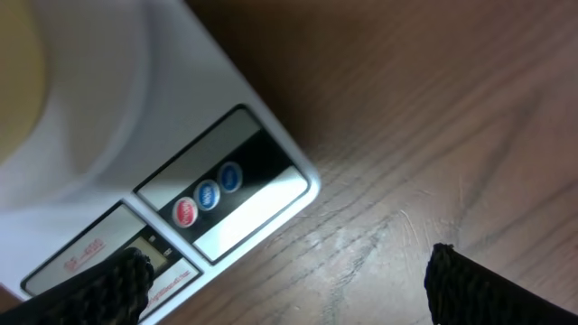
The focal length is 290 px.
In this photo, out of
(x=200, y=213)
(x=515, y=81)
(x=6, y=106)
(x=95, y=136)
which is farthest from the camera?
(x=515, y=81)

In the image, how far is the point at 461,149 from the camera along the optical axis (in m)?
0.167

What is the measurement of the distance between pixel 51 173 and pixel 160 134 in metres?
0.047

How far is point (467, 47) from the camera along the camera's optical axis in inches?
6.16

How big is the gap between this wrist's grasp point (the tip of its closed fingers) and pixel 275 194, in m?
0.053

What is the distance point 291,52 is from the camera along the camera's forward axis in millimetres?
149

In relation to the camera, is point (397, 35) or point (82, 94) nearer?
point (82, 94)

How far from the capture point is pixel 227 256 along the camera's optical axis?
0.494ft

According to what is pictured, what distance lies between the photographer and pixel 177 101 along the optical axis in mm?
127

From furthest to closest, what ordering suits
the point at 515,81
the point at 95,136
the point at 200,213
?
1. the point at 515,81
2. the point at 200,213
3. the point at 95,136

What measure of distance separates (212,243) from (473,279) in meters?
0.113

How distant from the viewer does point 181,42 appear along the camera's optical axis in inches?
4.83

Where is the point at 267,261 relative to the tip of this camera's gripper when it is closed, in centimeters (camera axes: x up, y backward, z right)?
(-2.3, -7.3, -1.3)

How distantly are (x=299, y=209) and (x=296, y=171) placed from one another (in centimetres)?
2.0

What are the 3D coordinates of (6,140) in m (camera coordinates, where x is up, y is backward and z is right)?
(0.008, -0.101, -0.099)

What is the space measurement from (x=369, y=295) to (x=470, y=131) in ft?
0.373

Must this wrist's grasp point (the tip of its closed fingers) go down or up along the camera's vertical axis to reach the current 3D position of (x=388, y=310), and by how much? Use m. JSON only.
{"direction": "down", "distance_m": 0.058}

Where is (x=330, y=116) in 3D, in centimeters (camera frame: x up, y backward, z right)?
(2.4, -15.7, 2.1)

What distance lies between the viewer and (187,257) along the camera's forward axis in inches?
5.79

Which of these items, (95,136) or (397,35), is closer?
(95,136)

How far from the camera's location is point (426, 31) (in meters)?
0.153

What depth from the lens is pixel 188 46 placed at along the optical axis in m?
0.124

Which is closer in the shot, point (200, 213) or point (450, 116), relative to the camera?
point (200, 213)

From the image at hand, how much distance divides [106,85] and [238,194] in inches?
2.82

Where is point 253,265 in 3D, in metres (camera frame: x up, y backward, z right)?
(-0.059, -0.168, -0.022)

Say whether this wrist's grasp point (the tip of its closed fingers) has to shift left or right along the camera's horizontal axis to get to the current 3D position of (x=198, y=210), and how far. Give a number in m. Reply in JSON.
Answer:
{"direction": "left", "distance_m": 0.044}
